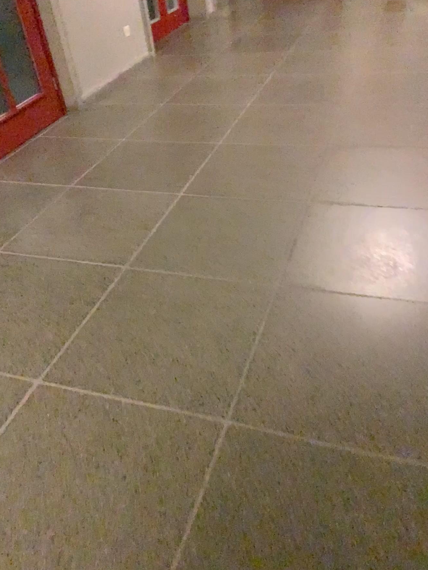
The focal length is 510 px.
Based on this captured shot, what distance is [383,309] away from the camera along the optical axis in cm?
189

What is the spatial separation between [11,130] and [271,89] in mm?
1977

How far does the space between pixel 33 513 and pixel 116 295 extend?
3.05ft

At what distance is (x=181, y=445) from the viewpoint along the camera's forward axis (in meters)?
1.53

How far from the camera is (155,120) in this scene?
12.3 ft

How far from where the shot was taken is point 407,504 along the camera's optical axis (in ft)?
4.32

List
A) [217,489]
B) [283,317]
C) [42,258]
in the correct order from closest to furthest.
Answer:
1. [217,489]
2. [283,317]
3. [42,258]

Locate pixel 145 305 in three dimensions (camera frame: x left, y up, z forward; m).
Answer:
(0.28, -0.08, 2.06)

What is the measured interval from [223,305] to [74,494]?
2.85 feet

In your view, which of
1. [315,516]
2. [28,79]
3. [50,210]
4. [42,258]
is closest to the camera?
[315,516]

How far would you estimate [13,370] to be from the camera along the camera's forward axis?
6.06 ft

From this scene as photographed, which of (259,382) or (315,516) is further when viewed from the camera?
(259,382)

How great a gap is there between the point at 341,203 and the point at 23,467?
5.95 ft

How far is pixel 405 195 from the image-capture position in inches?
99.2

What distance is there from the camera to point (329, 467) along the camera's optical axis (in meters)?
1.41

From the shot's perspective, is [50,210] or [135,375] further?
[50,210]

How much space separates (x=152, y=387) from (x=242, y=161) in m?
1.71

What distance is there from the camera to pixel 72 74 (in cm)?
389

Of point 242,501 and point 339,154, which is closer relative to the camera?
point 242,501

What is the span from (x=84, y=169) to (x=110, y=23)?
2032 mm

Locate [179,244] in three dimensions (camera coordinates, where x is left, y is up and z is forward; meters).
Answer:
(0.16, 0.19, 2.38)

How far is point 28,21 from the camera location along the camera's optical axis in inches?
138

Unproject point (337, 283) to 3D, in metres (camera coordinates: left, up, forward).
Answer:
(-0.49, 0.01, 2.04)
